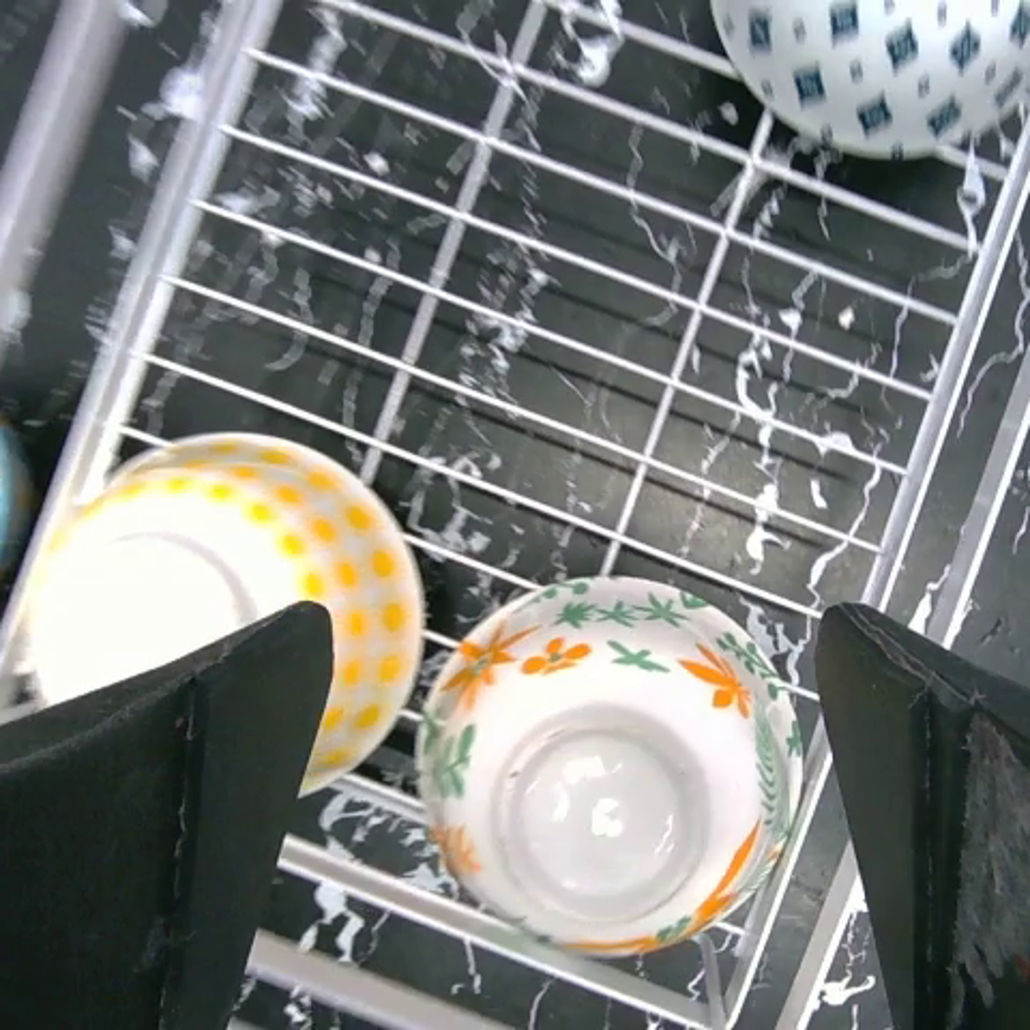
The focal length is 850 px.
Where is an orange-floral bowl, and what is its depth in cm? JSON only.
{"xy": [610, 767], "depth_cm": 22.2}
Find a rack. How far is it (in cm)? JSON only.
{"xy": [149, 352], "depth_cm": 27.9}
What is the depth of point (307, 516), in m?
0.244
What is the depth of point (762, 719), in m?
0.243
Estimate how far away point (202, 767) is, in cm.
10.0
